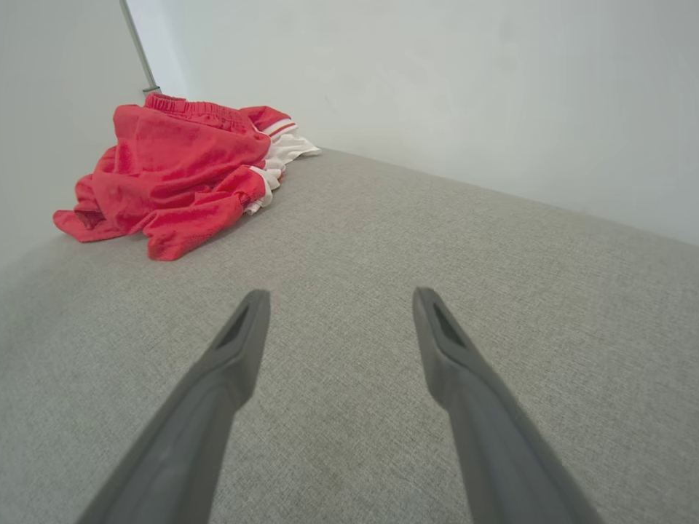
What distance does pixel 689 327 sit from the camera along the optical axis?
0.203 meters

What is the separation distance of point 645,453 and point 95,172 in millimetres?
485

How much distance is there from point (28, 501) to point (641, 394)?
342mm

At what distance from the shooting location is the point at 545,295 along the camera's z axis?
0.769 feet

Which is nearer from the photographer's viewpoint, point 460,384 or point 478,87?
point 460,384

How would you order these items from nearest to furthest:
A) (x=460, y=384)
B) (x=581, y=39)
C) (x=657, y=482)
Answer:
(x=460, y=384) → (x=657, y=482) → (x=581, y=39)

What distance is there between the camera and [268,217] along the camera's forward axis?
1.188 ft

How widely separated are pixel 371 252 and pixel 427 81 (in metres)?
0.381

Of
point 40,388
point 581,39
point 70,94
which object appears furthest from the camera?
point 70,94

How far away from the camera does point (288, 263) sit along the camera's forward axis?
0.292m

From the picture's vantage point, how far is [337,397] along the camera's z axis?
0.629ft

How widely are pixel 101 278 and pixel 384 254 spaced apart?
25.9cm

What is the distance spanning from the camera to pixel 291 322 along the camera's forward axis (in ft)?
0.788

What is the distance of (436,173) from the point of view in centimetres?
60.4

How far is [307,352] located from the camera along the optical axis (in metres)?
0.218

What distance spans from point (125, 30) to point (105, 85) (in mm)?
141

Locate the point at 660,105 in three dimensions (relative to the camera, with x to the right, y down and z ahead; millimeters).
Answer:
(336, -170, 378)

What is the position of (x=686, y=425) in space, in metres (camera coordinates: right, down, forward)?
(0.163, 0.079, 0.157)

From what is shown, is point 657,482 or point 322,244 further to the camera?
point 322,244

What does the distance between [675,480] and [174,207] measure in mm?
410

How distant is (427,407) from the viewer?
0.589ft

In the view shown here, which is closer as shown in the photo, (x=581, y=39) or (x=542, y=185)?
(x=581, y=39)

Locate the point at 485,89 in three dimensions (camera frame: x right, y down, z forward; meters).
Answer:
(0.186, -0.236, 0.496)
